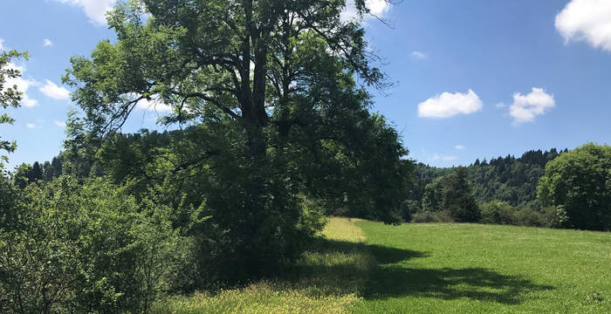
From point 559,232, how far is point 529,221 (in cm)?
2397

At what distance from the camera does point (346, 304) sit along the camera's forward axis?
38.0 ft

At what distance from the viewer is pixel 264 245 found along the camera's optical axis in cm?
1598

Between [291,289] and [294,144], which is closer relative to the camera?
[291,289]

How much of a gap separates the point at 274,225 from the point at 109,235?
26.2ft

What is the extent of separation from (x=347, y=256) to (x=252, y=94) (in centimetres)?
1110

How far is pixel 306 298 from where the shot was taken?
37.4ft

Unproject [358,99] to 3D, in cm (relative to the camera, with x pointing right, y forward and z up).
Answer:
(292, 1966, 316)

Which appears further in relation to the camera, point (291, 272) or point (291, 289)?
point (291, 272)

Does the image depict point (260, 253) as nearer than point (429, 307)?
No

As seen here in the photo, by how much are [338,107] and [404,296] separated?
29.9 feet

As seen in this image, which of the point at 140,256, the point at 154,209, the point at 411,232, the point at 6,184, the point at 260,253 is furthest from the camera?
the point at 411,232

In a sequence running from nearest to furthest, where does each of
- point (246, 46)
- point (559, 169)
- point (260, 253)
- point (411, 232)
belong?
point (260, 253)
point (246, 46)
point (411, 232)
point (559, 169)

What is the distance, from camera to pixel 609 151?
55.9m

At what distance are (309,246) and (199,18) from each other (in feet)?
43.3

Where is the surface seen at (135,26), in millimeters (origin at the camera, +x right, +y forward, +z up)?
(-9256, 19375, 7115)

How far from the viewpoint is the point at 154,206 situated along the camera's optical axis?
11.0 meters

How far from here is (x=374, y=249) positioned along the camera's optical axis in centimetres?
2961

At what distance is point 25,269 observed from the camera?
6.79 metres

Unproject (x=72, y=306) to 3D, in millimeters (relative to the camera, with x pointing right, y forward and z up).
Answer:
(-4940, 7547, -3179)

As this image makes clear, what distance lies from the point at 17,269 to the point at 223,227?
30.3ft

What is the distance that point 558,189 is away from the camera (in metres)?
56.8

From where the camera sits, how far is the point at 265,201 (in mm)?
16375
